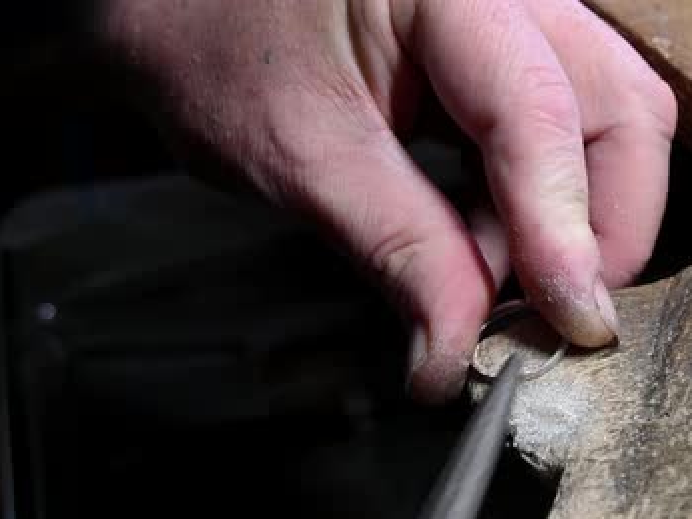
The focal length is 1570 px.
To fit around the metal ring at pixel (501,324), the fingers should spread 18 mm.
